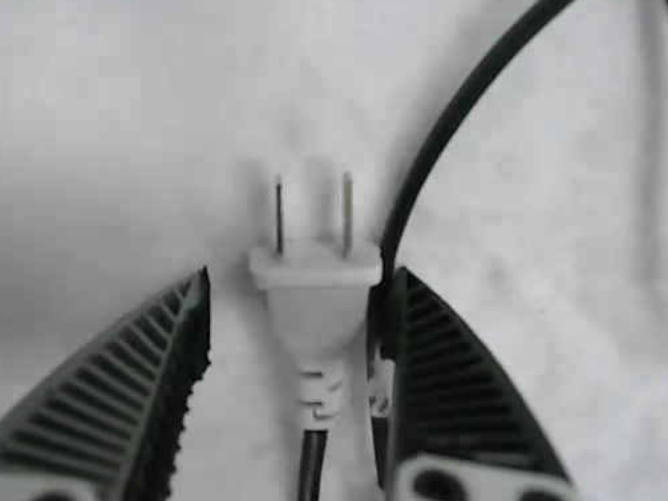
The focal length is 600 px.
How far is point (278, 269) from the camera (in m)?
0.115
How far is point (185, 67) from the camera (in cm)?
11.3
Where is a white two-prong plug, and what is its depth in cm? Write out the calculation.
Pixel: (316, 282)
Edges: (269, 315), (380, 277)
Span in the image = sqrt((380 - 269)^2 + (315 - 277)^2) = 117 px
Real span: about 2.3 cm
Distance from the camera = focal length * real span / span in the image = 600 * 2.3 / 117 = 11.8 cm
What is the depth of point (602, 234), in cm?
12.1
